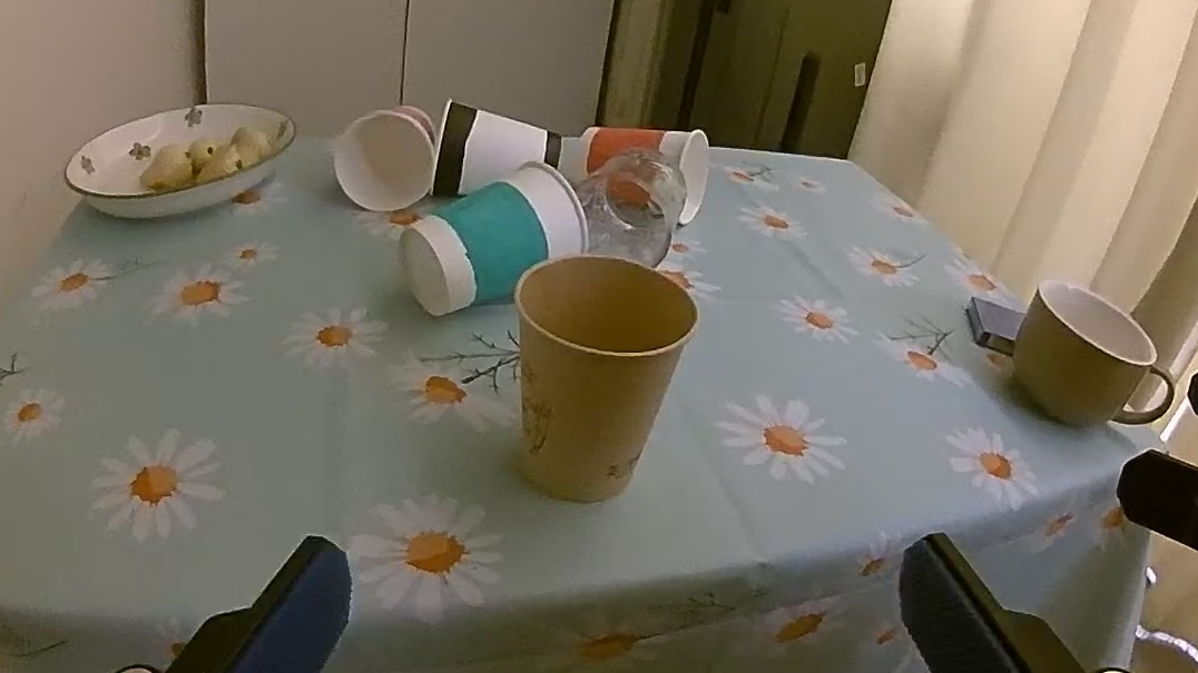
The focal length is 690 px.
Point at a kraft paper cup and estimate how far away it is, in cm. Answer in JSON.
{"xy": [598, 375], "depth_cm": 24.4}
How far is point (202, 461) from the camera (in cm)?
26.4
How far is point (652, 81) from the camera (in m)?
1.482
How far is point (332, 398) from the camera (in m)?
0.314
